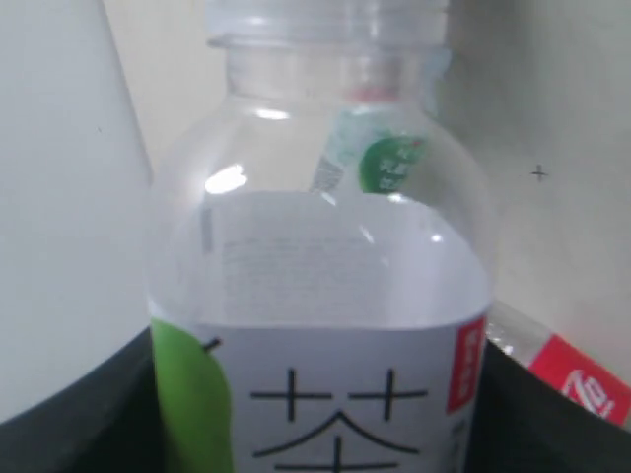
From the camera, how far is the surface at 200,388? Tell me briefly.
Its depth is about 0.070 m.
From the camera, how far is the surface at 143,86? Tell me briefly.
Its depth is about 0.530 m.
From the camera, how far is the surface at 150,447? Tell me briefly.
Its depth is about 0.088 m.
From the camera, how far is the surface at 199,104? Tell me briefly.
Its depth is about 0.474 m.
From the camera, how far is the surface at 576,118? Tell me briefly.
Its depth is about 0.271 m.
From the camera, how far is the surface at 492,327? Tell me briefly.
Its depth is about 0.276 m.
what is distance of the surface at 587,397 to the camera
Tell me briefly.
Around 0.241 m.
